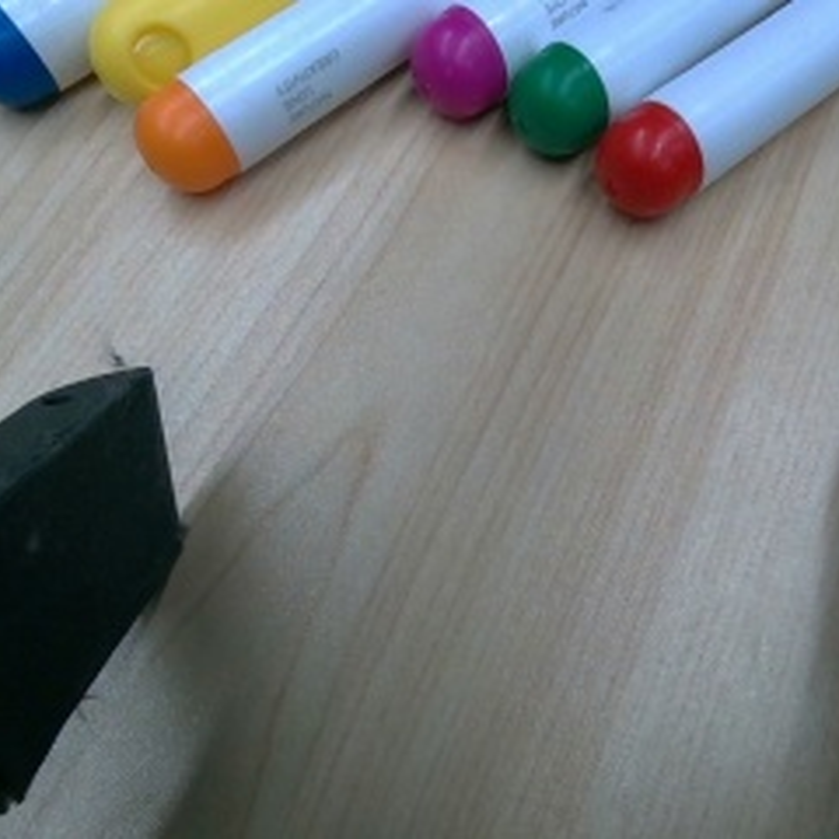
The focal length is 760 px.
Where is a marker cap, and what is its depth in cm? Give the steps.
Location: (543, 89)
Opposite edges: (527, 62), (590, 146)
Size in pixels = sqrt((590 - 527)^2 + (146 - 62)^2) = 105 px
Real size ≈ 1.5 cm
Distance = focal length * real size / size in pixels = 760 * 1.5 / 105 = 10.9 cm
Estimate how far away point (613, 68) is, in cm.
10.7
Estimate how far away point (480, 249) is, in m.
0.11
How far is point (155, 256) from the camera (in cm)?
11.0
